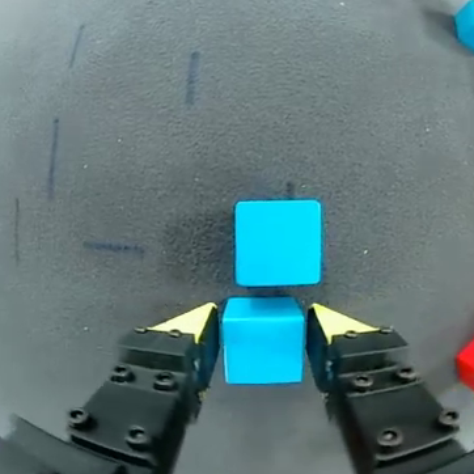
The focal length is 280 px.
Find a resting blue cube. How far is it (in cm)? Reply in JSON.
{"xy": [279, 242], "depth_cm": 9.6}
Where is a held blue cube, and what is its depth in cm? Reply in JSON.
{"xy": [262, 342], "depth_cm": 9.1}
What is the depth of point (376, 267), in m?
0.126
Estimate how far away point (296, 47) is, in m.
0.131
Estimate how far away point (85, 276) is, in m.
0.121
